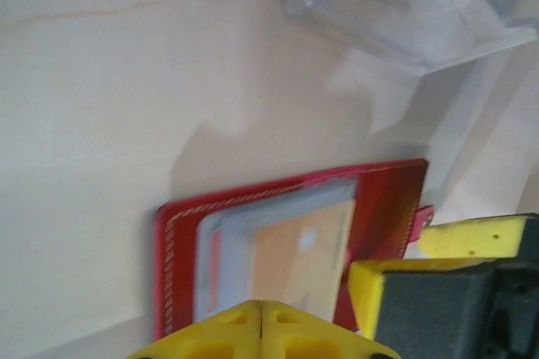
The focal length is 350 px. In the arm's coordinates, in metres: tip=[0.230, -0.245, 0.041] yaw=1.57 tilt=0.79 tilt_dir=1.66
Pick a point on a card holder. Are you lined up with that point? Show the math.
Card holder: pixel (174, 252)
Spot straight below the gripper: (213, 284)
Gap right in the picture ≈ -0.011 m
Gap up in the picture ≈ 0.016 m
Picture right, in the arm's axes = (cos(yaw), sin(yaw)) = (cos(1.57), sin(1.57)) = (0.001, 1.000)
Picture up, in the arm's axes = (-sin(yaw), cos(yaw)) = (-1.000, 0.001)
Move = gap right · picture right + gap up · picture up = -0.011 · (0.001, 1.000) + 0.016 · (-1.000, 0.001) = (-0.016, -0.011) m
Target = tip + move = (0.230, -0.245) + (-0.016, -0.011) = (0.214, -0.256) m
Distance to move = √((-0.016)² + (-0.011)²) = 0.019 m
Lined up (within 0.02 m)? 0.019 < 0.02, so yes
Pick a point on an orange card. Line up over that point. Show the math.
Orange card: pixel (302, 258)
Spot straight below the gripper: (213, 284)
Gap right in the picture ≈ 0.041 m
Gap up in the picture ≈ -0.009 m, after correcting for the viewing angle (in raw pixels, the point is above the landing spot)
Picture right, in the arm's axes = (cos(yaw), sin(yaw)) = (cos(1.57), sin(1.57)) = (0.001, 1.000)
Picture up, in the arm's axes = (-sin(yaw), cos(yaw)) = (-1.000, 0.001)
Move = gap right · picture right + gap up · picture up = 0.041 · (0.001, 1.000) + (-0.009) · (-1.000, 0.001) = (0.009, 0.041) m
Target = tip + move = (0.230, -0.245) + (0.009, 0.041) = (0.239, -0.204) m
Distance to move = √(0.009² + 0.041²) = 0.042 m
Lined up to begin with (within 0.02 m)? 0.042 ≥ 0.02, so no
